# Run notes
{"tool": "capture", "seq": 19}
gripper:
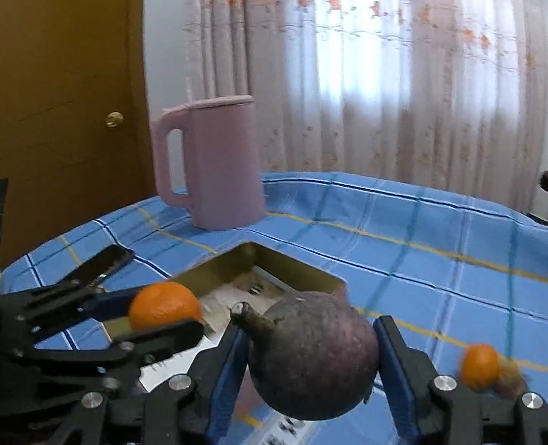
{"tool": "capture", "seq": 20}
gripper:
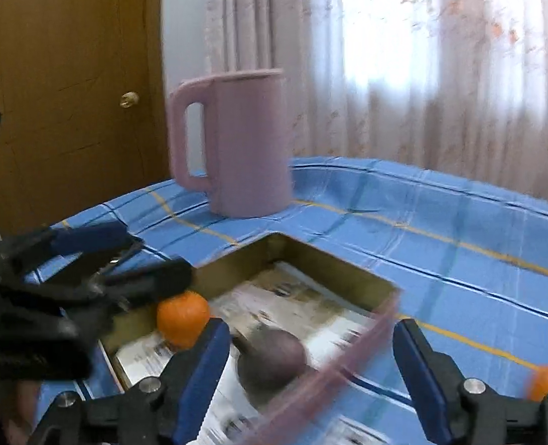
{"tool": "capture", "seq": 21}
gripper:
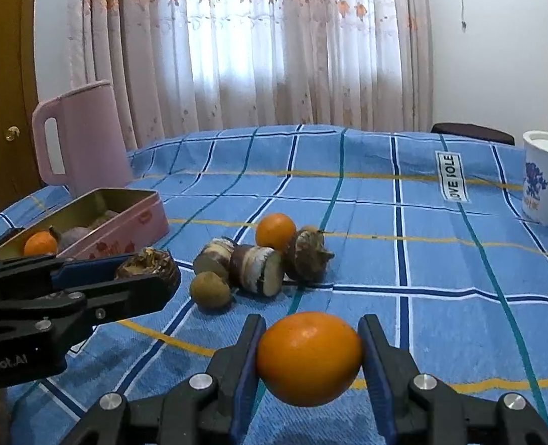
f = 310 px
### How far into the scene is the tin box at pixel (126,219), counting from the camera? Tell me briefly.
Its depth is about 0.284 m.

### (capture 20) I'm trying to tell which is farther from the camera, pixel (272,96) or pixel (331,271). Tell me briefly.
Probably pixel (272,96).

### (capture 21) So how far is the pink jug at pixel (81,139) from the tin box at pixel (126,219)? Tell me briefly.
Just about 0.325 m.

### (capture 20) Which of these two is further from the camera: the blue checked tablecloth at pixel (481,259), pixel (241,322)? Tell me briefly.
Probably the blue checked tablecloth at pixel (481,259).

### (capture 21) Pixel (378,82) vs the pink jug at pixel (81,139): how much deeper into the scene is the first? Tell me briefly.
The gap is 1.375 m.

